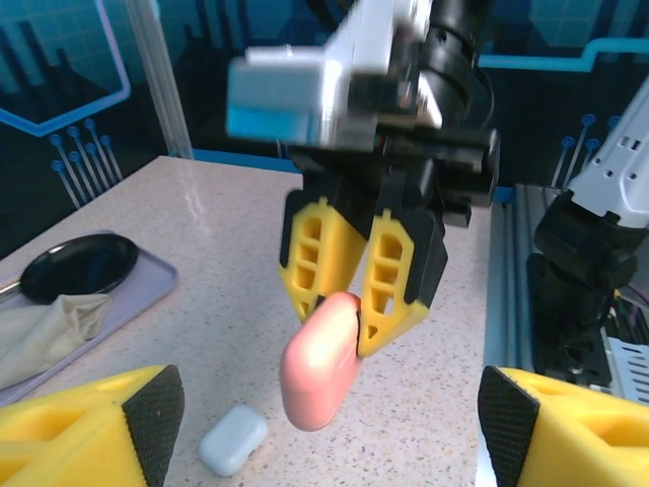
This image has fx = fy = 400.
how far the pink charging case @ column 320, row 371 from pixel column 318, row 470 about 9.7in
how far pixel column 632, row 245 from pixel column 296, row 361 about 14.4in
how far pixel column 487, row 137 from pixel column 445, row 257 about 2.3in
